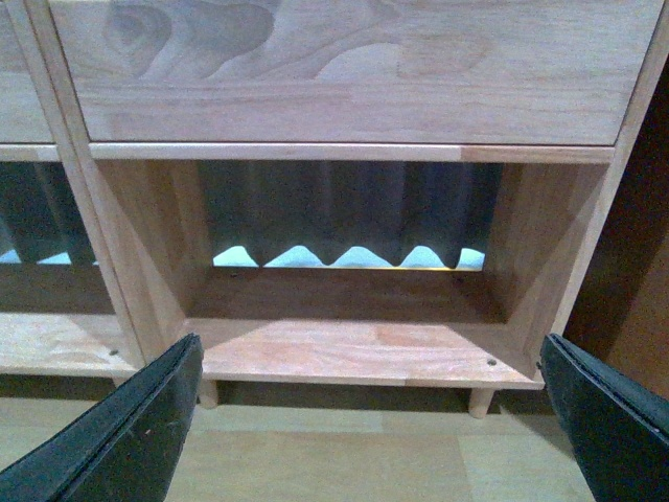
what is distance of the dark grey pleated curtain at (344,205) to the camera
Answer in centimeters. 81.7 cm
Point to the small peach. Not in this picture
